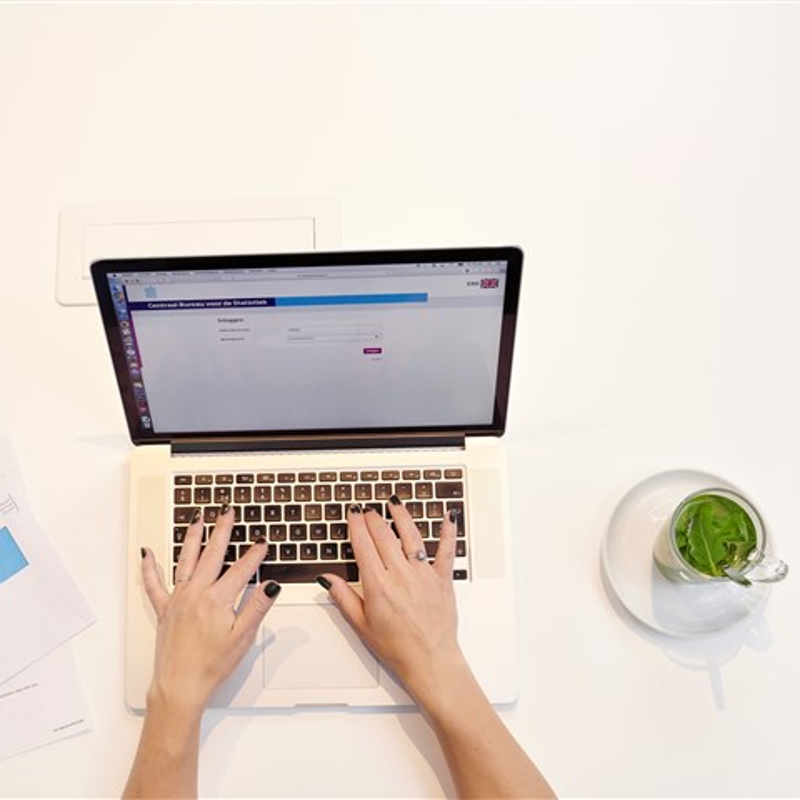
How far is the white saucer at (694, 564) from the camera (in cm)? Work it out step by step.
Endpoints: (601, 566), (787, 566)
Real size ~ 19.5 cm
Apparent size = 787 - 601 = 186 px
Focal length ~ 750 px
Distance from the camera = focal length * real size / apparent size = 750 * 19.5 / 186 = 78.6 cm
